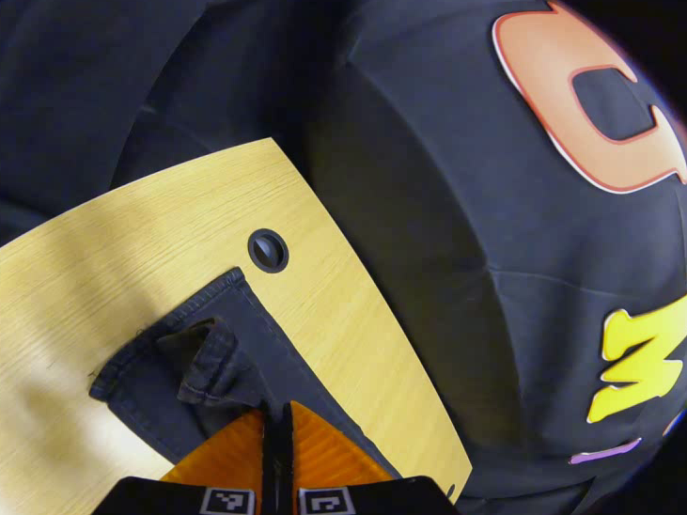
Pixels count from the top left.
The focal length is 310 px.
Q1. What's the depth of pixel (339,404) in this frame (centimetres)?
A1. approx. 31.6cm

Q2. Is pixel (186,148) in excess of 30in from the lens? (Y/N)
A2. N

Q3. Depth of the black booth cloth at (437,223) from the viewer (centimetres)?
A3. approx. 36.1cm

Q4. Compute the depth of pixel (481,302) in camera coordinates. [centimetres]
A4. approx. 38.5cm

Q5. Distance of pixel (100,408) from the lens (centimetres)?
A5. approx. 13.0cm

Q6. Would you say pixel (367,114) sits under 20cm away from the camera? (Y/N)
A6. N

